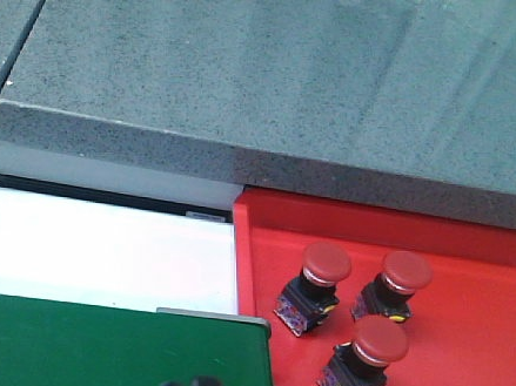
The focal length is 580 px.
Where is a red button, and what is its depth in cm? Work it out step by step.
Position in the image: (326, 261)
Endpoints: (303, 263), (350, 263)
Apparent span = 350 - 303 = 47 px
Physical span: about 3.6 cm
Distance = focal length * physical span / apparent span = 580 * 3.6 / 47 = 44.4 cm
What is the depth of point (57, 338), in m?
0.353
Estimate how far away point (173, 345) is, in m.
0.365
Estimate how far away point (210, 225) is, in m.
0.549
